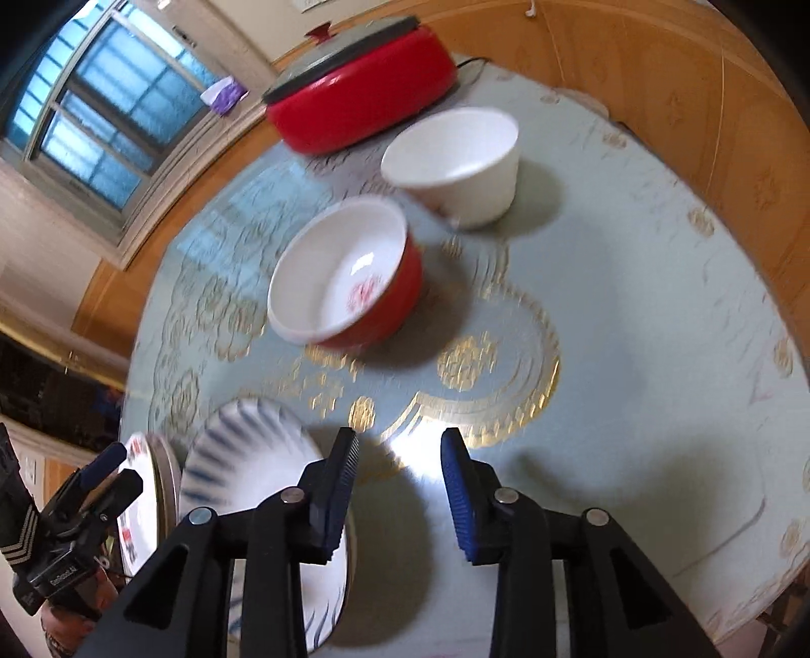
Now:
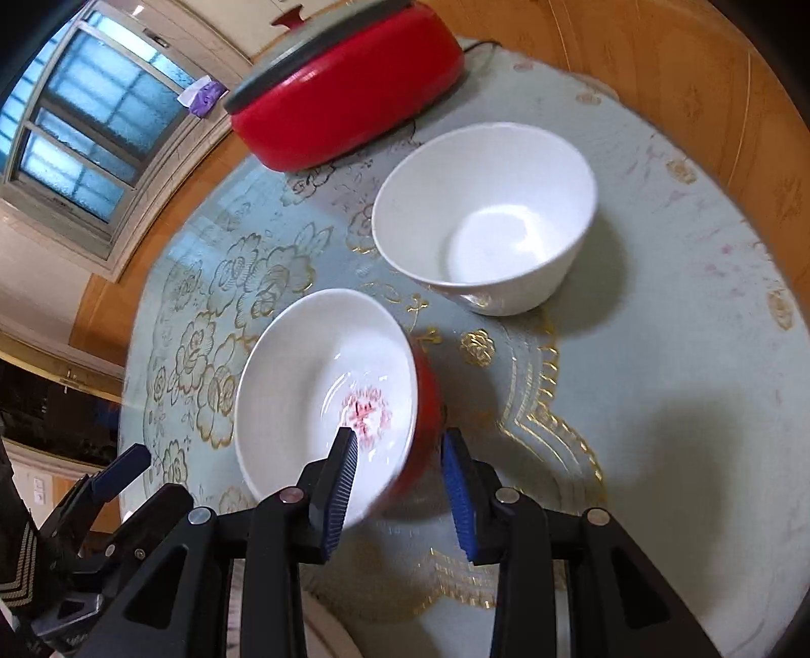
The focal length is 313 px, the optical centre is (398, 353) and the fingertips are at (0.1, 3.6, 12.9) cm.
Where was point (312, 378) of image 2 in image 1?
[329, 276]
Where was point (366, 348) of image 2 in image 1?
[373, 245]
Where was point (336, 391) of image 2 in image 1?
[347, 283]
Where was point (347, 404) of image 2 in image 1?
[354, 291]
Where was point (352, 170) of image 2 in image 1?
[363, 154]
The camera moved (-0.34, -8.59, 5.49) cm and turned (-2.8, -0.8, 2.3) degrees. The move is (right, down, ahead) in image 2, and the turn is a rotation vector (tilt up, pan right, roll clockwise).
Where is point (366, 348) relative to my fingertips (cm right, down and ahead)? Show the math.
Match in image 1: (373, 245)
Lens distortion: small
With the camera's turn undone = (373, 245) rotated by (2.8, 0.8, -2.3) degrees = (372, 229)
Shift in y = 229 − 348 = -119 px
Pixels from centre = 229 − 353 = -124 px
Depth = (focal length × move down − pixels from centre × move ahead) / shift = (313 × (-8.59) − (-124) × 5.49) / (-119) = (-2688.67 − (-680.76)) / (-119) = -2007.91 / (-119) = 16.9 cm
Right of the camera = (x − centre x) × depth / focal length = (366 − 398) × 16.9 / 313 = -1.7 cm
Down from the camera = (y − centre y) × depth / focal length = (348 − 353) × 16.9 / 313 = -0.3 cm
From the fingertips = (right, down, depth) − fingertips = (-1.7, -0.3, 16.9) − (0.1, 3.6, 12.9) = (-1.8, -3.9, 4.0) cm
If I closed now, would that point be between the fingertips? no
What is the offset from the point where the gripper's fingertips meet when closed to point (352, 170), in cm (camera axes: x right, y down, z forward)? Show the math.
Match in image 1: (363, 154)
Lens distortion: too large to triangulate
Depth by eye ≈ 26.9 cm
Right of the camera ≈ -4.6 cm
Down from the camera ≈ -18.2 cm
From the fingertips = (right, down, depth) − fingertips = (-4.6, -18.2, 26.9) − (0.1, 3.6, 12.9) = (-4.7, -21.8, 14.0) cm
If I closed now, would that point be between the fingertips? no
